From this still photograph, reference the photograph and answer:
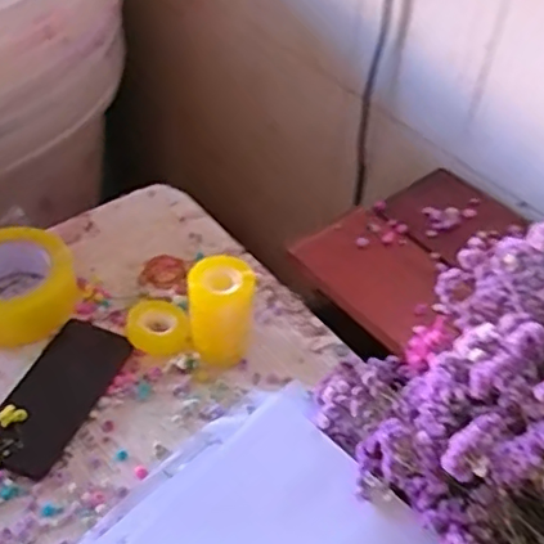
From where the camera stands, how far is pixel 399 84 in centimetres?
95.5

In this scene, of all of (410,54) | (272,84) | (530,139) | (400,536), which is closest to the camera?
(400,536)

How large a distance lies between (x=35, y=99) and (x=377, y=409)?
620 millimetres

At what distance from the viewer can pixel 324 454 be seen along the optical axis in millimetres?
583

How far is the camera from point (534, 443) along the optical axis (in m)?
0.521

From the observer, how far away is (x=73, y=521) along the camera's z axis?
0.572 metres

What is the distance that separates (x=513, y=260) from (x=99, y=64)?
68.9 centimetres

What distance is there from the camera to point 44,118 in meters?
0.972

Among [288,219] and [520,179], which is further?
[288,219]

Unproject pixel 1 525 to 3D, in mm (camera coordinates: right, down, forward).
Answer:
(-219, 205, 563)

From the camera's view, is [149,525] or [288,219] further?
[288,219]

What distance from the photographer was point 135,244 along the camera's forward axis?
803 mm

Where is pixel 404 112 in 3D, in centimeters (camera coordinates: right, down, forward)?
(16.9, -20.5, 96.2)

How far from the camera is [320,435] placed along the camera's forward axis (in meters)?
0.591

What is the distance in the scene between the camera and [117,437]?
0.629m

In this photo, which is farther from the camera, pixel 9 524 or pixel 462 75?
pixel 462 75

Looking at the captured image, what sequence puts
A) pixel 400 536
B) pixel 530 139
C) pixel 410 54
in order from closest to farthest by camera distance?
pixel 400 536, pixel 530 139, pixel 410 54

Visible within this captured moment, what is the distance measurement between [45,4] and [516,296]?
676mm

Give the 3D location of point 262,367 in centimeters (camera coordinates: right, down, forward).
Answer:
(-0.9, 9.2, 69.5)

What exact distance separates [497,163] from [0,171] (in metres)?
0.648

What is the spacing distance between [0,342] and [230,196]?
89.2 cm

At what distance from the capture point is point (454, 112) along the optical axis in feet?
2.962

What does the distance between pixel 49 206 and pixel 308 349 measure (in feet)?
2.193
